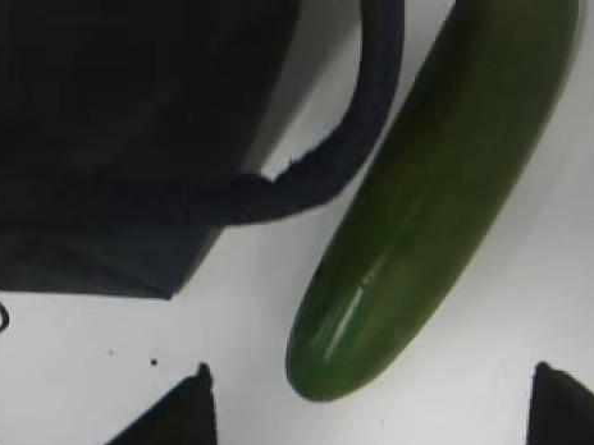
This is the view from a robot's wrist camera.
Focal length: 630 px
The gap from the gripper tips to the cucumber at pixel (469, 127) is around 12 centimeters.
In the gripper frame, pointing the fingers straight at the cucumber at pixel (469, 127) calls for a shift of 4 centimeters right and 3 centimeters up.
